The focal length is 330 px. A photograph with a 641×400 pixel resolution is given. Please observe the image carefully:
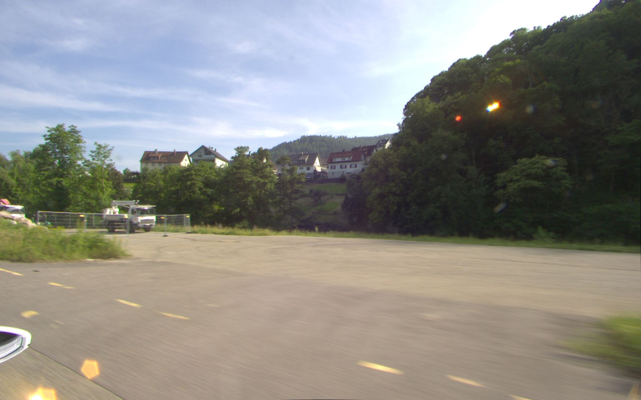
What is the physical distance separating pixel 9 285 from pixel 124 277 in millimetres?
2063

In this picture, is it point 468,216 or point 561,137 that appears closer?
point 468,216

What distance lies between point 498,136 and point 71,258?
76414mm

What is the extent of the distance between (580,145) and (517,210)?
2056 centimetres

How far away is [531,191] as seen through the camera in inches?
2313

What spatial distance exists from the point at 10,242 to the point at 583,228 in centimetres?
6614

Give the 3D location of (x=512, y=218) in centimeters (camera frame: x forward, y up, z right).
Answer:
(5842, -205, 3412)

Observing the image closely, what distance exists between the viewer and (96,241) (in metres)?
12.5

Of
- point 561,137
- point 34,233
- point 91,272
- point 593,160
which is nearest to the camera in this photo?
point 91,272

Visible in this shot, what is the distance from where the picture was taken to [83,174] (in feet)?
152

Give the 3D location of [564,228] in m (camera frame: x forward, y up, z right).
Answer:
(58.96, -3.82, 43.76)

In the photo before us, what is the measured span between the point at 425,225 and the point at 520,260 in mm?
56466

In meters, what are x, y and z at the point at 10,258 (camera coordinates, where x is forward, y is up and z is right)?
(10.51, -1.60, -9.94)

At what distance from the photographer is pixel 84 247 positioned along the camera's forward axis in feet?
39.3

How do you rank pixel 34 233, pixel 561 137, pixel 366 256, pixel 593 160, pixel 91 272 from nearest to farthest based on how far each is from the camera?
pixel 91 272 → pixel 34 233 → pixel 366 256 → pixel 593 160 → pixel 561 137

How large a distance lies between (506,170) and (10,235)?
72.0 m

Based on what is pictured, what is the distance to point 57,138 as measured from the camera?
4769cm

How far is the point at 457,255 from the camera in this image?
17975mm

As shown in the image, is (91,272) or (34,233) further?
(34,233)

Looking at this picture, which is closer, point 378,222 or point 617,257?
point 617,257

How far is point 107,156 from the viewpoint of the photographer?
47.0m

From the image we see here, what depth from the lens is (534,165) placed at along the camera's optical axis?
57.5 metres

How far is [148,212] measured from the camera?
126 feet
